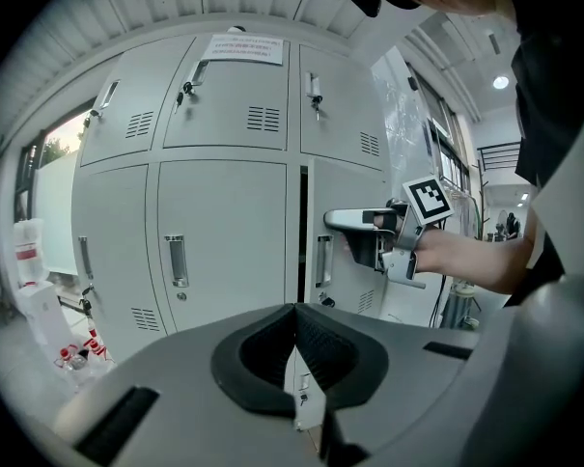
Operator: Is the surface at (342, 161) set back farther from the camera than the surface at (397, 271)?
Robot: yes
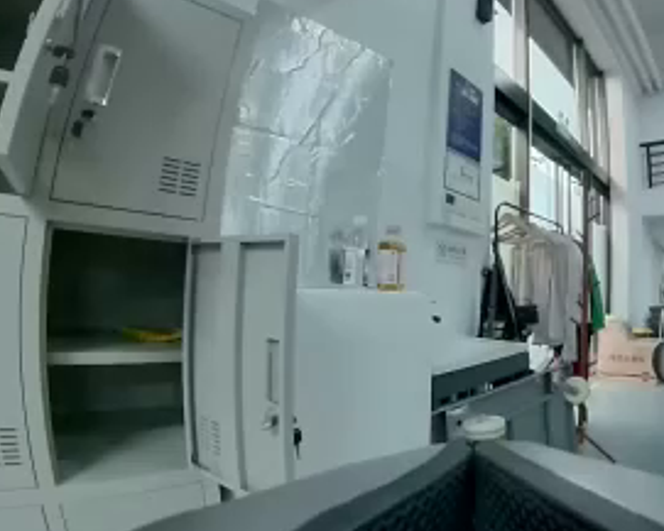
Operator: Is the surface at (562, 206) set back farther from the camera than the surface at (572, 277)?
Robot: yes
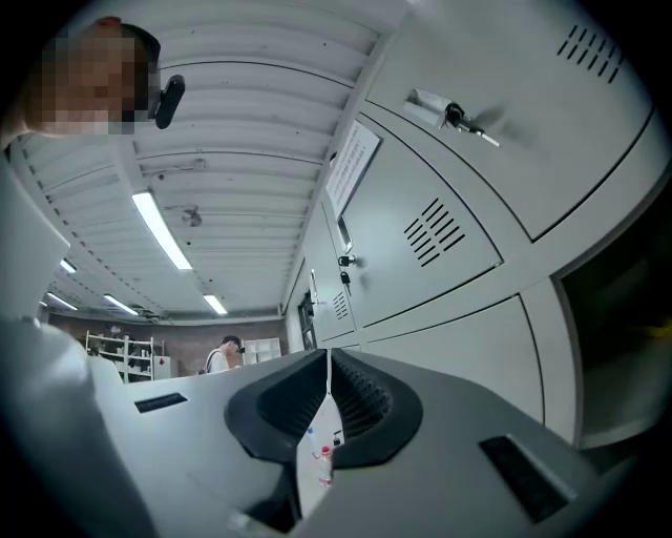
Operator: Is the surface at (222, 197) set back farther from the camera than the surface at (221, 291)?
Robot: no
